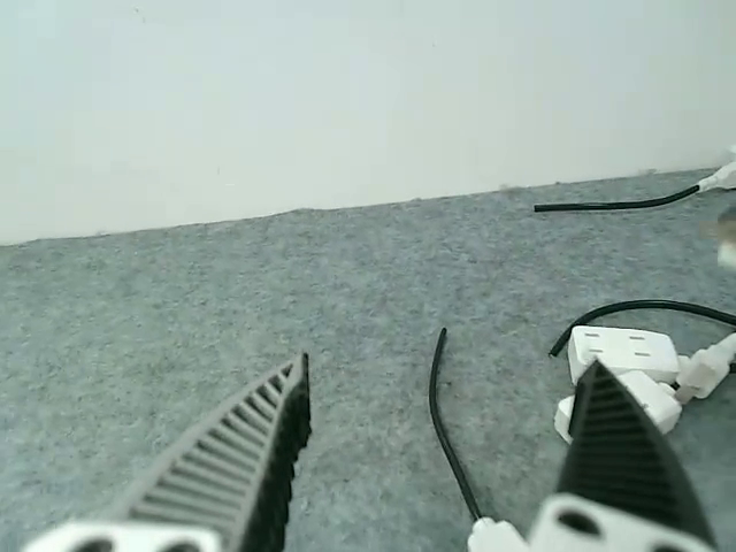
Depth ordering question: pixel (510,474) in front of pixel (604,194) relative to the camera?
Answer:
yes
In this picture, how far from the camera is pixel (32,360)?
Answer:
0.355 metres or so.
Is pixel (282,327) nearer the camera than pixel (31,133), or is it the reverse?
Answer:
pixel (282,327)
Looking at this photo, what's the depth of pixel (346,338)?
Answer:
About 0.328 metres.
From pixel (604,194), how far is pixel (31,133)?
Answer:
Just about 0.478 metres.
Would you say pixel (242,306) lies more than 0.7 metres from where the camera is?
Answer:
no
